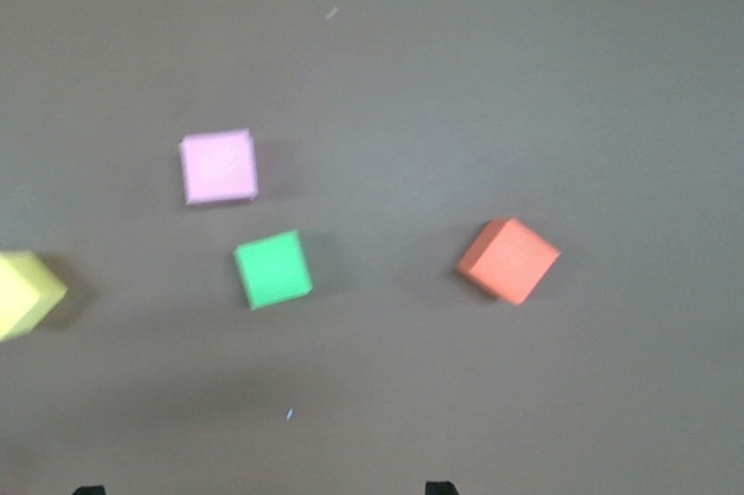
Input: With x counting up from the image's left edge, would assigning the green block at (273, 269)'s x to the orange cube at (508, 259) by mistake give an x that is too large or too small?
Output: too small
Input: Should a gripper that must stay clear of the orange cube at (508, 259) avoid moving right from the green block at (273, 269), as seen by the camera?
Output: yes
